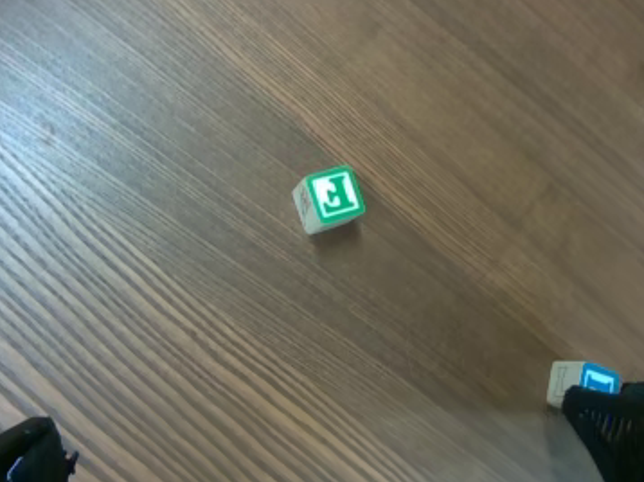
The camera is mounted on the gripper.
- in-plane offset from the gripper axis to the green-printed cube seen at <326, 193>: 1 cm to the left; 5 cm down
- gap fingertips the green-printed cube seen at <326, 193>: 24 cm
